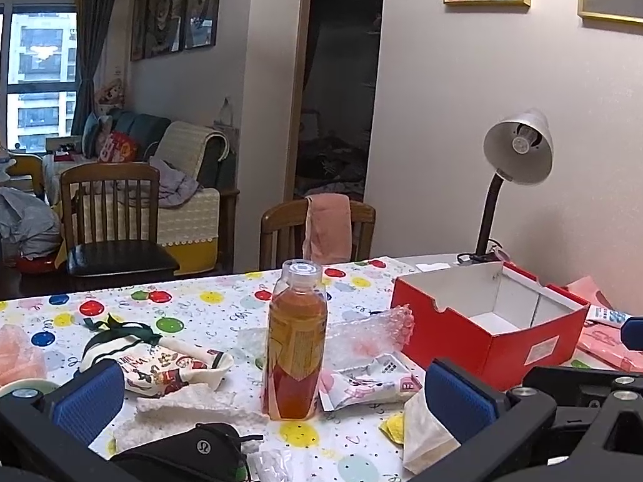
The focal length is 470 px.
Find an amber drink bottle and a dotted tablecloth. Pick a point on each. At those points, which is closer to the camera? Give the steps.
Amber drink bottle: pixel (294, 341), depth ≈ 49.1 cm
Dotted tablecloth: pixel (205, 301), depth ≈ 81.2 cm
Comparison: 49.1 < 81.2
Closer to the camera: amber drink bottle
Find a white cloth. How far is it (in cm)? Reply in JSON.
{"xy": [187, 407], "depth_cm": 44.2}
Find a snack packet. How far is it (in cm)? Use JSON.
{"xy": [371, 382], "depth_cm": 57.5}
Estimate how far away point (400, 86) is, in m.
1.40
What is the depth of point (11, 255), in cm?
252.9
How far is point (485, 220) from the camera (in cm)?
100.2
